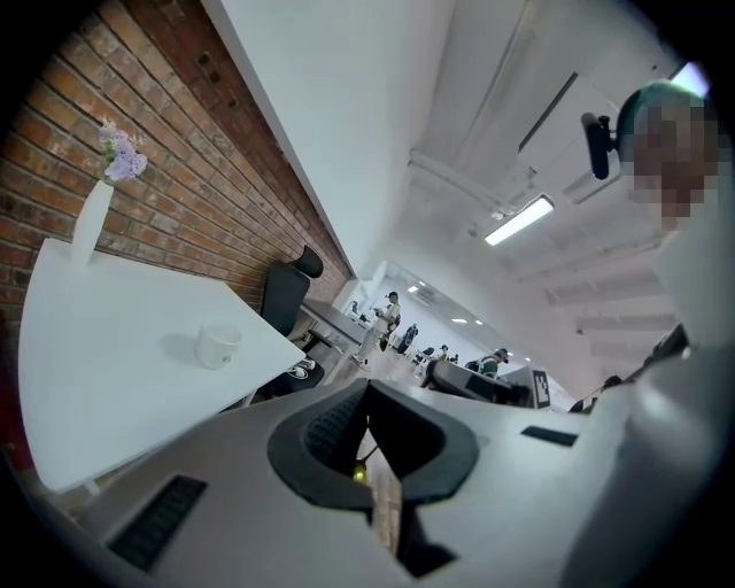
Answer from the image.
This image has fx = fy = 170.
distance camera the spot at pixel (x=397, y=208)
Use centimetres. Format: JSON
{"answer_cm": 264.4}

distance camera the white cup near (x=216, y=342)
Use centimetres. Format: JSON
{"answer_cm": 29.7}

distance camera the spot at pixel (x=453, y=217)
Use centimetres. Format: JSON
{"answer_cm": 258.7}

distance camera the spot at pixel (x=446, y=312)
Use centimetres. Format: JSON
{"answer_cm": 527.7}

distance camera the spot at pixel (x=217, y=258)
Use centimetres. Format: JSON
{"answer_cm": 65.0}

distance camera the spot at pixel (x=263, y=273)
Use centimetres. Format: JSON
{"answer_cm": 102.6}

